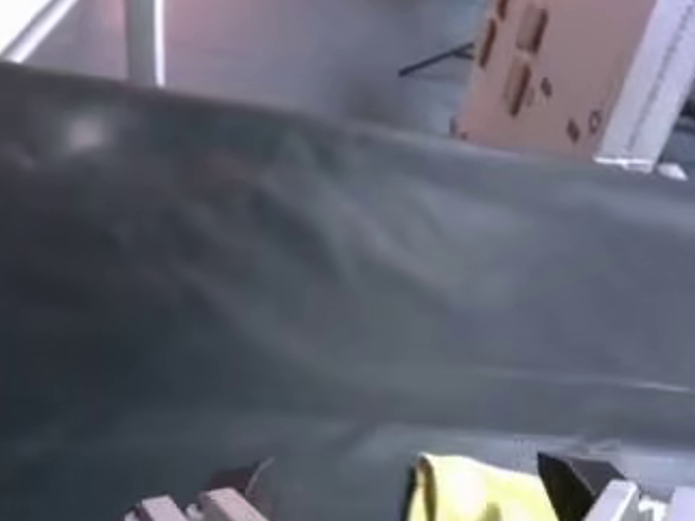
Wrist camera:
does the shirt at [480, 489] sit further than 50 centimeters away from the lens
no
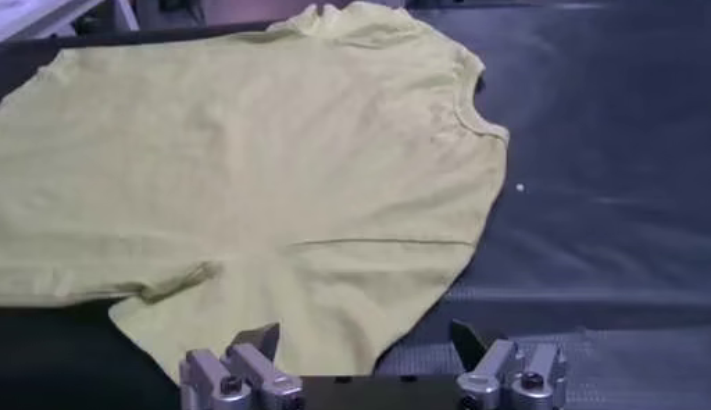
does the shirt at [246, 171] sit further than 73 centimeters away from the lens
no
